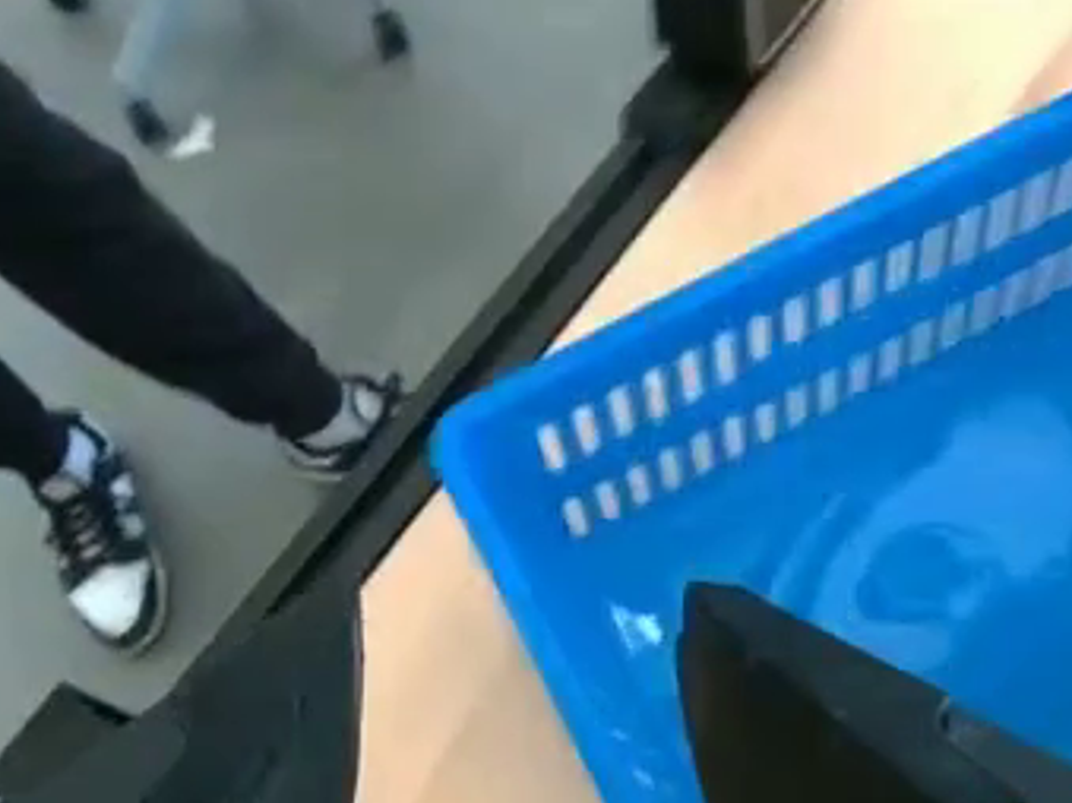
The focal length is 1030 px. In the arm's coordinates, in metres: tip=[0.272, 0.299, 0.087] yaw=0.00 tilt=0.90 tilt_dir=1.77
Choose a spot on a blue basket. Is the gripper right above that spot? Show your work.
Blue basket: at (1035, 418)
Spot straight below the gripper: (589, 723)
Offset right in the image ≈ 0.089 m
Offset up in the image ≈ 0.067 m
Image right, in the arm's axes = (cos(yaw), sin(yaw)) = (cos(0.00), sin(0.00)) = (1.000, 0.000)
Image up, in the arm's axes = (-sin(yaw), cos(yaw)) = (0.000, 1.000)
Move = offset right × image right + offset up × image up = 0.089 × (1.000, 0.000) + 0.067 × (0.000, 1.000) = (0.089, 0.067) m
Target = tip + move = (0.272, 0.299) + (0.089, 0.067) = (0.361, 0.366) m
Length of the move = √(0.089² + 0.067²) = 0.111 m
Lined up (within 0.02 m)? 0.111 ≥ 0.02, so no
